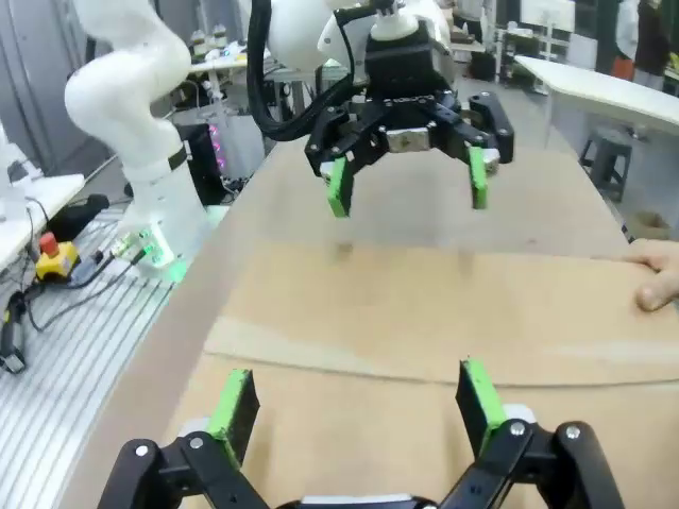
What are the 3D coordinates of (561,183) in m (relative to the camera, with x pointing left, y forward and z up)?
(-0.376, 0.570, 0.123)

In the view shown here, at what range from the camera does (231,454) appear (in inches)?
4.08

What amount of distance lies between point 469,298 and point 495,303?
0.74 inches

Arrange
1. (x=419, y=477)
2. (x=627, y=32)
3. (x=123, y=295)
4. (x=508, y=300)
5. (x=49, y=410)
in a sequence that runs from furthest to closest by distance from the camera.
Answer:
1. (x=627, y=32)
2. (x=123, y=295)
3. (x=49, y=410)
4. (x=508, y=300)
5. (x=419, y=477)

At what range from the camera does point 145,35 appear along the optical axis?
0.483 m

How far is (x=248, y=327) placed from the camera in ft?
0.781

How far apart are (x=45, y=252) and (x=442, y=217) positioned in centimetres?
74.9

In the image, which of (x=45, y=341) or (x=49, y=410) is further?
(x=45, y=341)

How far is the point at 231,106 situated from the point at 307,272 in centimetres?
212.3

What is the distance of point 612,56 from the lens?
3006 millimetres

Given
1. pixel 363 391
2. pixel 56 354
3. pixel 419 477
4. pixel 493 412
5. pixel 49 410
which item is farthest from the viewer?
pixel 56 354

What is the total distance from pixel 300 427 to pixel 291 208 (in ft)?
1.262

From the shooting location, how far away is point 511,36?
137.00 inches

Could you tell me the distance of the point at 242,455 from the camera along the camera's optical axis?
11.4 cm

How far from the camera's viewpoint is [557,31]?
126.32 inches

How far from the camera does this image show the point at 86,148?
9.960ft

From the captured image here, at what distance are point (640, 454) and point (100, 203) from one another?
4.895 ft

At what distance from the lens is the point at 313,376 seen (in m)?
0.210

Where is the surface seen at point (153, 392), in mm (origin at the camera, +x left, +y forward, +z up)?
(172, 311, -127)

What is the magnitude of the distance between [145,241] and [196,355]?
0.382 m

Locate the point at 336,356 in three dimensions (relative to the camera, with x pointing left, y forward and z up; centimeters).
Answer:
(0.2, 22.0, -6.0)

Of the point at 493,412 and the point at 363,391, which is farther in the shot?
the point at 363,391

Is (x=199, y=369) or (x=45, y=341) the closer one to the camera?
(x=199, y=369)
